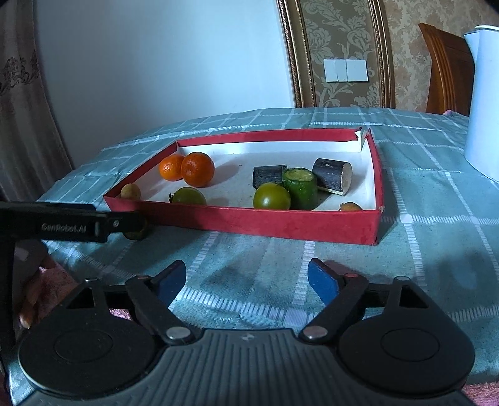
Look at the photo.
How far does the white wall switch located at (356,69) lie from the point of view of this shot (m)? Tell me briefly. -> The white wall switch located at (356,69) sits about 0.689 m away.
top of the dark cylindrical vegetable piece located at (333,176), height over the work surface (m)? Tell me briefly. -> It reaches 0.036 m.
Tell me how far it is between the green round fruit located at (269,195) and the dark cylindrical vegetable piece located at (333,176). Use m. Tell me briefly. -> I'd say 0.066 m.
